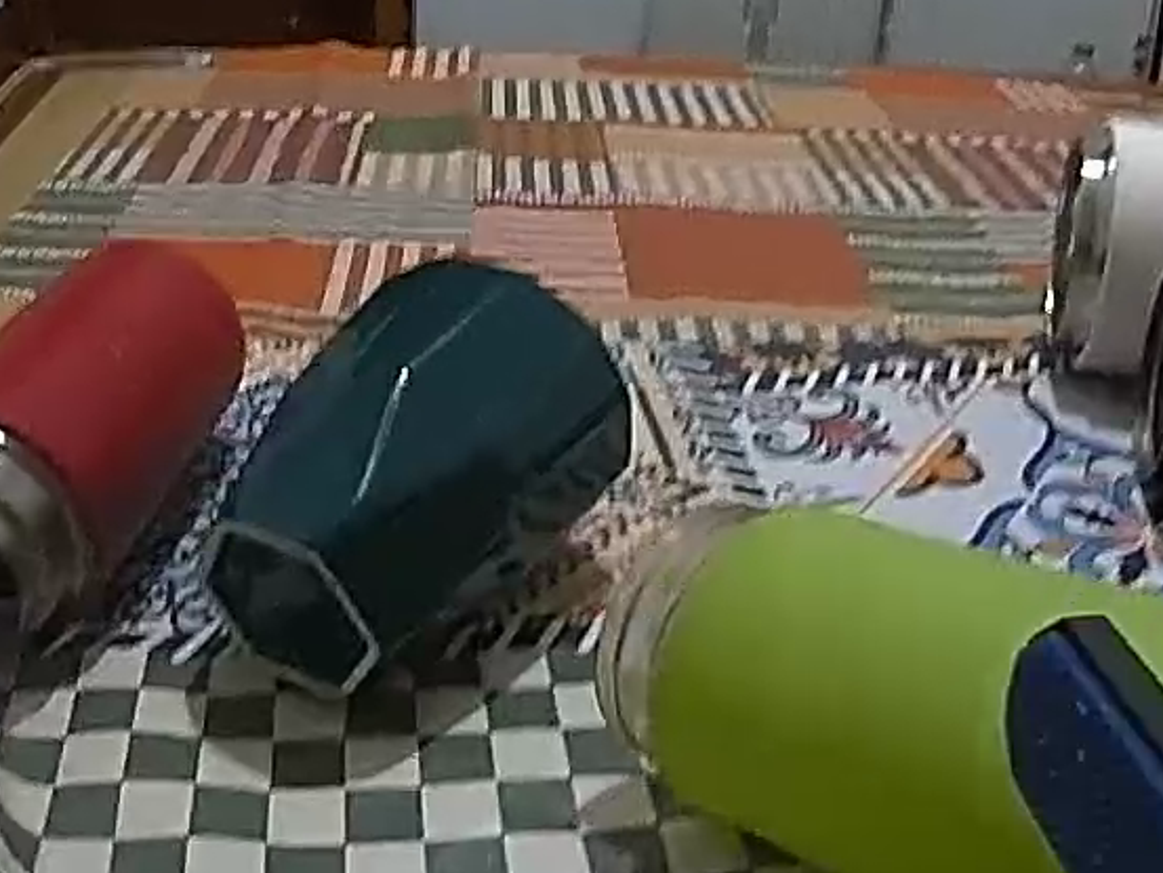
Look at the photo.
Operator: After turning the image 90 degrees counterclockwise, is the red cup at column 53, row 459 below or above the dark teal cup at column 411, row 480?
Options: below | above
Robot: below
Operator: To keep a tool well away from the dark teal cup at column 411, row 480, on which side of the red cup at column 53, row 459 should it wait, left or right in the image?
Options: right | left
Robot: left
